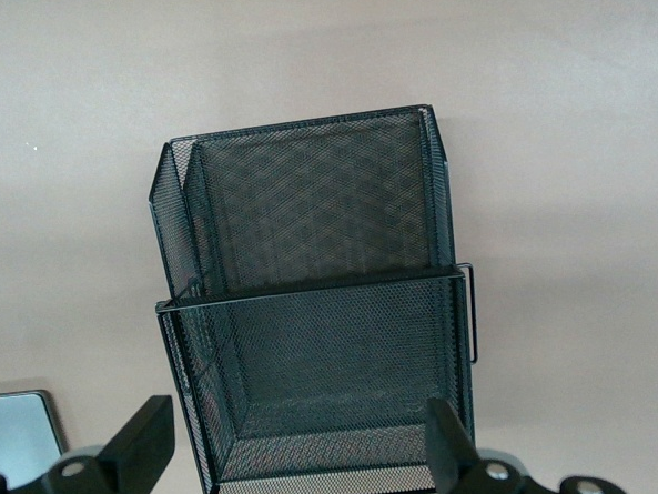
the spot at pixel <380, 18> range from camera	16.9 in
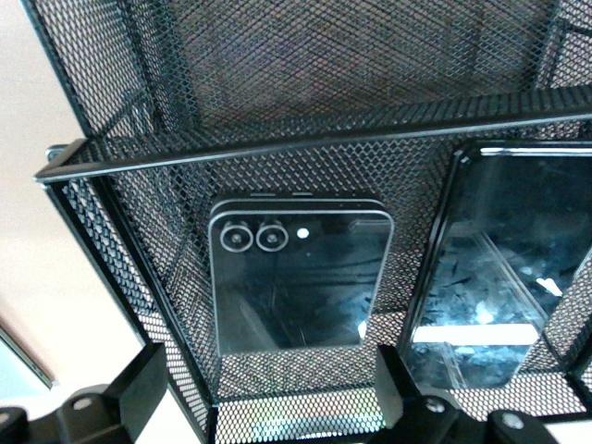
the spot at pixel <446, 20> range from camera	8.7 in
